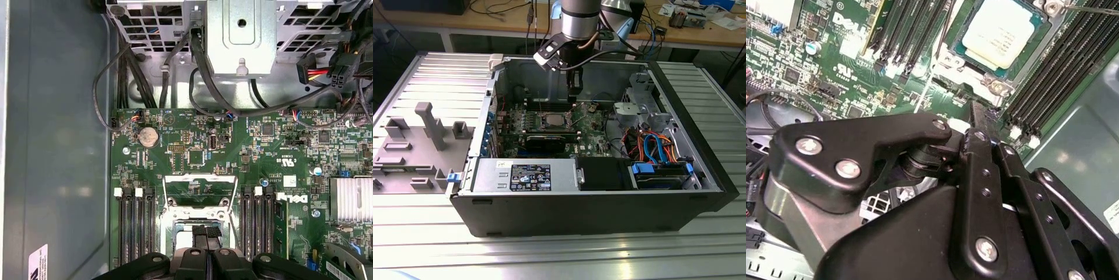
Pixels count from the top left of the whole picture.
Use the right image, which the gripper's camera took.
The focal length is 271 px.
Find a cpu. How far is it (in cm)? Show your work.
Pixel: (1000, 30)
Endpoints: (974, 15), (1025, 45)
Size in the image = sqrt((1025 - 974)^2 + (45 - 15)^2) = 59 px
Real size: about 4.4 cm
Distance = focal length * real size / size in the image = 271 * 4.4 / 59 = 20.2 cm
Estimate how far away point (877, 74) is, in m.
0.225
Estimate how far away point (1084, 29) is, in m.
0.202
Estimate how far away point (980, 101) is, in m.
0.237
